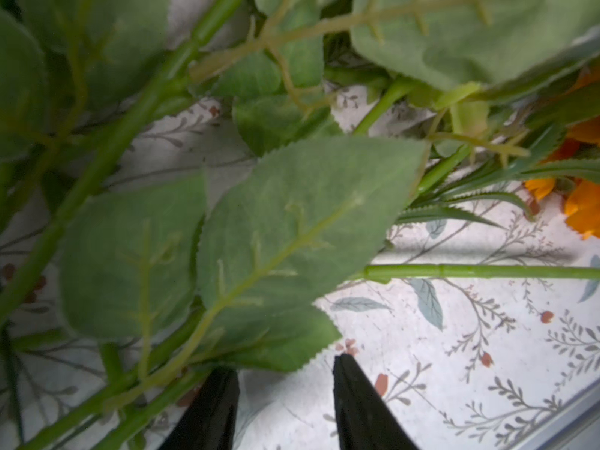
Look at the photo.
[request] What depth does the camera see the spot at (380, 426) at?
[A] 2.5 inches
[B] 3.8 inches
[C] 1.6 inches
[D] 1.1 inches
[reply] A
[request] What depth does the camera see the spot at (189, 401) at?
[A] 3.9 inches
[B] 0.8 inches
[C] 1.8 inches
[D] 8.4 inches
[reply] A
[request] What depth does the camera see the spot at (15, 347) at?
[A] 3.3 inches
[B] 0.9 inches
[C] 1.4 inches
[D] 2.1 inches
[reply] A
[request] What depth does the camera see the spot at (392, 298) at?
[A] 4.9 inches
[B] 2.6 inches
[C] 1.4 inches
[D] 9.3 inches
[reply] A
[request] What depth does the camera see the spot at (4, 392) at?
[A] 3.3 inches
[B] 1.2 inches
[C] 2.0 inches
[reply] A
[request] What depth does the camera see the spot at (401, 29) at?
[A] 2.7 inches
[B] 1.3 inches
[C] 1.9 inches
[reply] A
